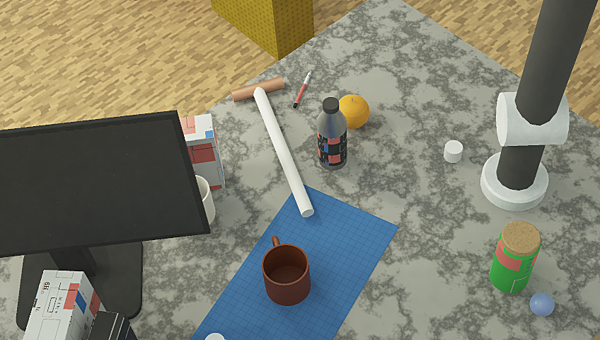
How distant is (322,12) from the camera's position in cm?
275.3

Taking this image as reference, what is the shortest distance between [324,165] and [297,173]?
60 millimetres

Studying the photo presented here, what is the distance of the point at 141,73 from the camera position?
262.9 cm

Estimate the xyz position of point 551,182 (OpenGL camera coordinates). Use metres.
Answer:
(0.476, -0.023, -1.487)

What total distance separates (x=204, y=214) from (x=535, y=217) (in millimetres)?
613

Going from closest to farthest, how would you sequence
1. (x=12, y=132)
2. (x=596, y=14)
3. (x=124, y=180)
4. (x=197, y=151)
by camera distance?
(x=12, y=132), (x=124, y=180), (x=197, y=151), (x=596, y=14)

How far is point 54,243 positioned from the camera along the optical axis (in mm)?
1295

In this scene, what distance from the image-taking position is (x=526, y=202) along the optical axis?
1.43 m

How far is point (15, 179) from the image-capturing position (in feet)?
3.77

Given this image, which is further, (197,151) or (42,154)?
(197,151)

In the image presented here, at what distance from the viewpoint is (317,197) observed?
149.6 centimetres

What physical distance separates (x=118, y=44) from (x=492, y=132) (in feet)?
5.15

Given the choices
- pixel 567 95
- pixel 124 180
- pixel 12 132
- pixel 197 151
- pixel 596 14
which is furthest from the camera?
pixel 596 14

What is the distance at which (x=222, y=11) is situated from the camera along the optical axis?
2733 millimetres

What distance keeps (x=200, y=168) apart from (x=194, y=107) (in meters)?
1.09

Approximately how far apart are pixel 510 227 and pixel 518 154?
0.15m

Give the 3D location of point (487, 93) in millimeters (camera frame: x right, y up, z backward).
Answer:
(388, 157, -1626)

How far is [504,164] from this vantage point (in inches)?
55.39

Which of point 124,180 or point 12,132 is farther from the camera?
point 124,180

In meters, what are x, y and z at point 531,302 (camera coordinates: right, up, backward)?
(0.387, -0.221, -1.315)

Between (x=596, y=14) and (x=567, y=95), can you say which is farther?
(x=596, y=14)

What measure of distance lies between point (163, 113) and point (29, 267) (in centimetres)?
53.6

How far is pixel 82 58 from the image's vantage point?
2.69 meters
